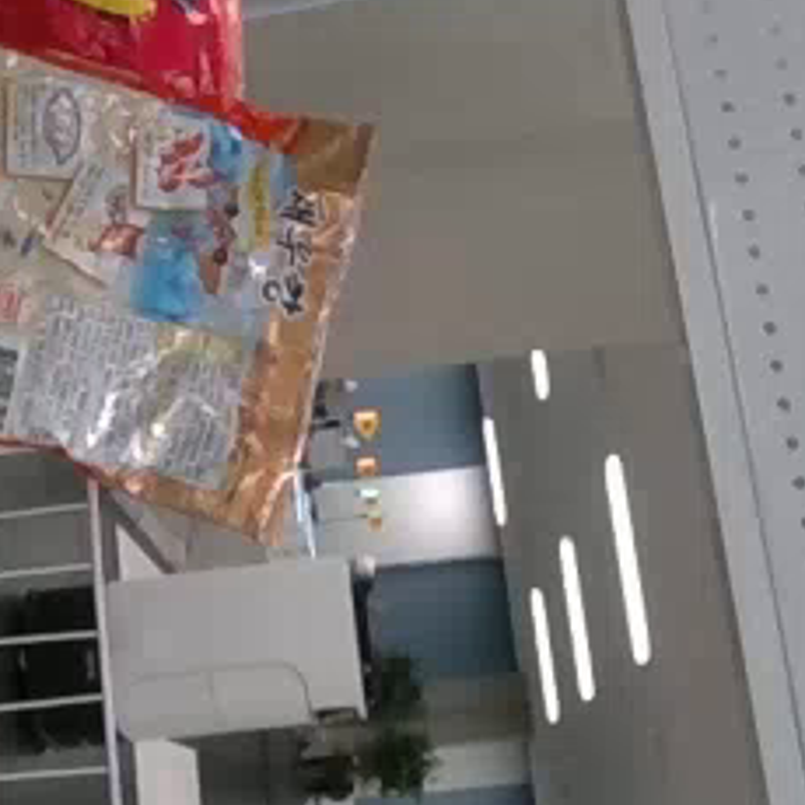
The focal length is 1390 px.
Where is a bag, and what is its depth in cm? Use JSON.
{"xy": [82, 264], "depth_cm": 51.0}
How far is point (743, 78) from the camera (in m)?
0.563
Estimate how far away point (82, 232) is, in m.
0.509
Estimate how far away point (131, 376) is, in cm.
52.5
